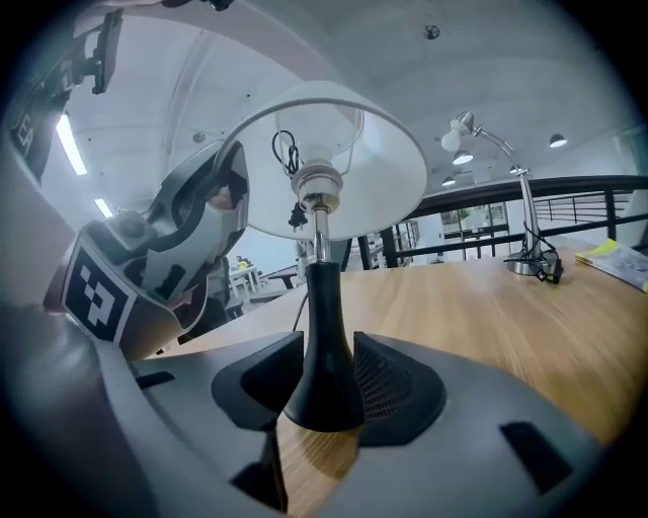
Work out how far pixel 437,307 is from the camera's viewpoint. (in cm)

Maybe 25.5 centimeters.

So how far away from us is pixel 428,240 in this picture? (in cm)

It's 614.0 centimeters away.

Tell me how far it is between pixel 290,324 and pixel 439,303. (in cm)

Somewhere around 33.3 centimeters.

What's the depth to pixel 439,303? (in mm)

About 265 millimeters from the camera.

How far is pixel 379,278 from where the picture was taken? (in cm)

About 52.9 centimeters.

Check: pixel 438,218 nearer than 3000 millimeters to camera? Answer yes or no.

No

